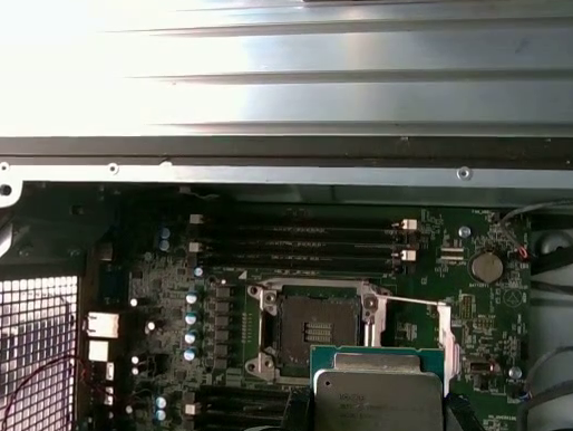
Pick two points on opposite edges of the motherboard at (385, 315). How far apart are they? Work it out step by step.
Actual span ~ 28.5 cm
Edge pixels: (126, 330), (528, 308)
Apparent span = sqrt((528 - 126)**2 + (330 - 308)**2) = 403 px
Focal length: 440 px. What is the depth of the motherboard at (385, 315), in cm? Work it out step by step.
Depth = focal length * actual span / apparent span = 440 * 28.5 / 403 = 31.1 cm
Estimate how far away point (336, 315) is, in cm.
31.2
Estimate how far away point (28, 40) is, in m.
0.37
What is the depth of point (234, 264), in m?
0.33
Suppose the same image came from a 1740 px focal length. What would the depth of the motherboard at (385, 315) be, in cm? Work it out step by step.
Depth = focal length * actual span / apparent span = 1740 * 28.5 / 403 = 123.1 cm
